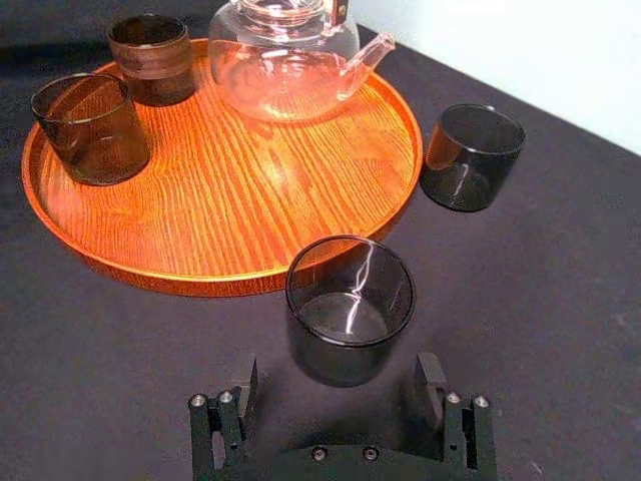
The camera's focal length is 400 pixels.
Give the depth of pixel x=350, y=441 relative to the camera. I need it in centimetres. 20.5 cm.
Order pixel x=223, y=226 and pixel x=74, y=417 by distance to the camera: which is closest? Pixel x=74, y=417.
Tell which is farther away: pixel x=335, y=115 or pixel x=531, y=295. Pixel x=335, y=115.
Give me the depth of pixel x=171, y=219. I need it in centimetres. 29.1 cm.
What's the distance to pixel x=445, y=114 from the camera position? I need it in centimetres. 30.2 cm.
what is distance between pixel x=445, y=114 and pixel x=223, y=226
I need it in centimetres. 18.8 cm.
